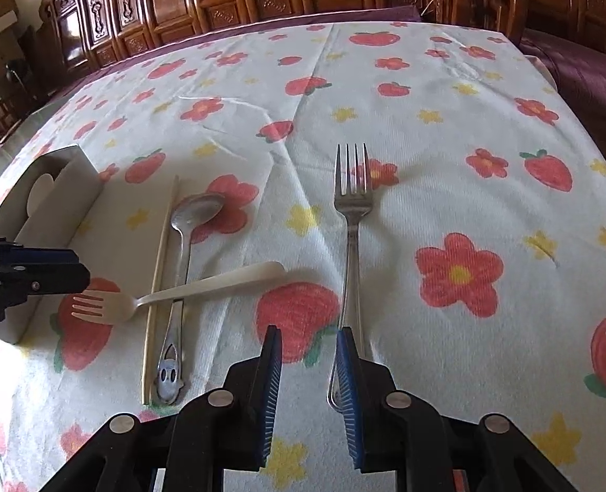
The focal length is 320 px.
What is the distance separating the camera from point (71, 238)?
26.3 centimetres

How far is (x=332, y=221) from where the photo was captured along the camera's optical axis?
0.703 ft

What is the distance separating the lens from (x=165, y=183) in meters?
0.277

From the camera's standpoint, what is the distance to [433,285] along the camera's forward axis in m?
0.174

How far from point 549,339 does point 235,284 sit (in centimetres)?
19.0

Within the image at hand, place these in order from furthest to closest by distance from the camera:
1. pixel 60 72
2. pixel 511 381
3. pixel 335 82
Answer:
pixel 60 72 > pixel 335 82 > pixel 511 381

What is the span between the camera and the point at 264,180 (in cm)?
25.1

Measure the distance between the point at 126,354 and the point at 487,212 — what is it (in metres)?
0.259

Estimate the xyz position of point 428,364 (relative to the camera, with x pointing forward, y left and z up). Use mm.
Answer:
(148, -64, -60)

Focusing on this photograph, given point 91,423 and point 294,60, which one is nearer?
point 91,423

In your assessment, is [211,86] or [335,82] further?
[211,86]

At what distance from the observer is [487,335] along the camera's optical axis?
0.491 feet

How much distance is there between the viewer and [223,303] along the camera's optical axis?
0.191 m

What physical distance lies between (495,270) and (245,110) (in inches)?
11.43

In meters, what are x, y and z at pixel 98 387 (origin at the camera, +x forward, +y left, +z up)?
(0.168, 0.136, -0.092)

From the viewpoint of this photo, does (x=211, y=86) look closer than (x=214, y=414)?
No

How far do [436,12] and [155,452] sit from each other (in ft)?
3.425

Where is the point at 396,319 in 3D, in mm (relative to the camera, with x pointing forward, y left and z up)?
(166, -50, -39)

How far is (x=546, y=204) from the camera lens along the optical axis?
19.1 cm

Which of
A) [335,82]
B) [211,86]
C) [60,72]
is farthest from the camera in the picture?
[60,72]

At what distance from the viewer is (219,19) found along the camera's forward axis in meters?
1.060

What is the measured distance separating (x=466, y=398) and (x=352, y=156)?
193 millimetres

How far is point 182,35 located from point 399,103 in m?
1.298
